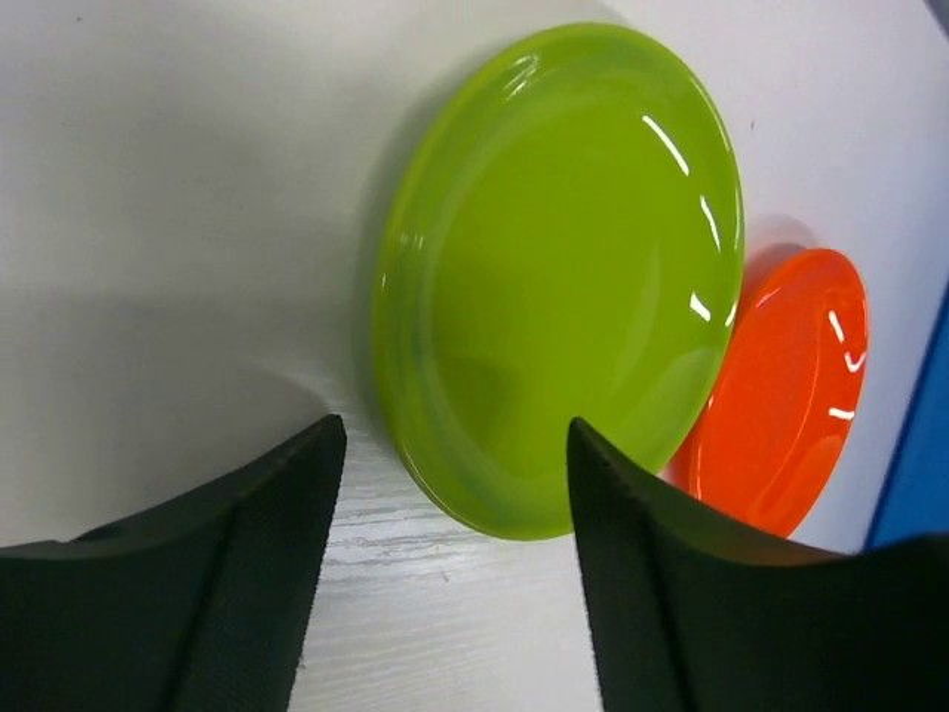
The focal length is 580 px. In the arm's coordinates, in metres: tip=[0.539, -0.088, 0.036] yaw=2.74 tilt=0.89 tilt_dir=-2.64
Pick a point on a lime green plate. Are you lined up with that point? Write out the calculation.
Lime green plate: at (564, 267)
Going straight down, the gripper lands at: (430, 416)
Gap right in the picture ≈ 0.049 m
Gap up in the picture ≈ 0.038 m
Picture right, in the arm's axes = (cos(yaw), sin(yaw)) = (cos(2.74), sin(2.74)) = (-0.920, 0.391)
Picture up, in the arm's axes = (-sin(yaw), cos(yaw)) = (-0.391, -0.920)
Move = gap right × picture right + gap up × picture up = 0.049 × (-0.920, 0.391) + 0.038 × (-0.391, -0.920) = (-0.060, -0.016) m
Goal = tip + move = (0.539, -0.088) + (-0.060, -0.016) = (0.479, -0.104) m
Distance to move = √((-0.060)² + (-0.016)²) = 0.062 m
Lined up (within 0.02 m)? 0.062 ≥ 0.02, so no
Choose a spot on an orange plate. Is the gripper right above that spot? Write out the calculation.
Orange plate: at (779, 393)
Going straight down, the gripper lands at: (430, 416)
Gap right in the picture ≈ 0.201 m
Gap up in the picture ≈ -0.029 m (measured in the arm's xy plane; from this camera angle, the point appears above the landing spot)
Picture right, in the arm's axes = (cos(yaw), sin(yaw)) = (cos(2.74), sin(2.74)) = (-0.920, 0.391)
Picture up, in the arm's axes = (-sin(yaw), cos(yaw)) = (-0.391, -0.920)
Move = gap right × picture right + gap up × picture up = 0.201 × (-0.920, 0.391) + (-0.029) × (-0.391, -0.920) = (-0.174, 0.105) m
Goal = tip + move = (0.539, -0.088) + (-0.174, 0.105) = (0.365, 0.017) m
Distance to move = √((-0.174)² + 0.105²) = 0.203 m
Lined up (within 0.02 m)? 0.203 ≥ 0.02, so no
